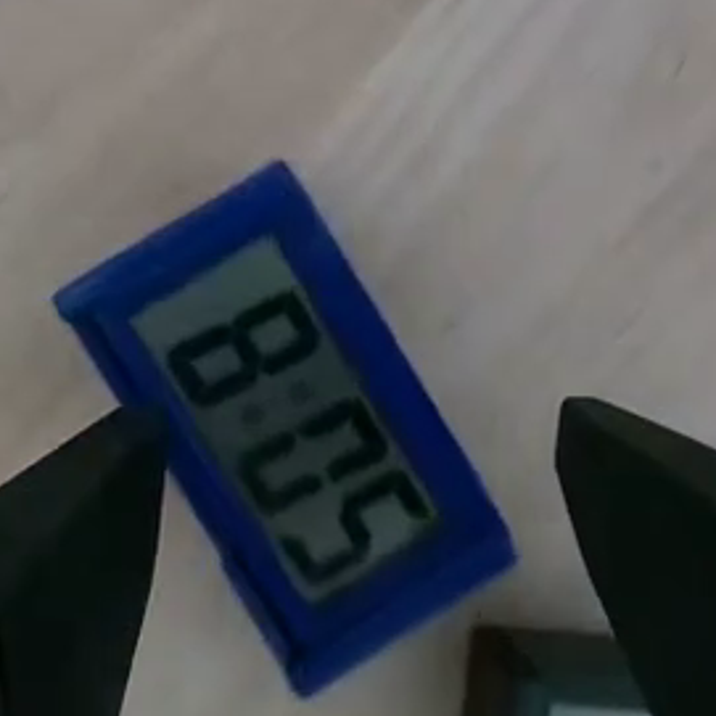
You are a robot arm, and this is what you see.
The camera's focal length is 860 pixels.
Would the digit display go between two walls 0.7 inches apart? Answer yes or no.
No
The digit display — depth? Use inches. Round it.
4 inches
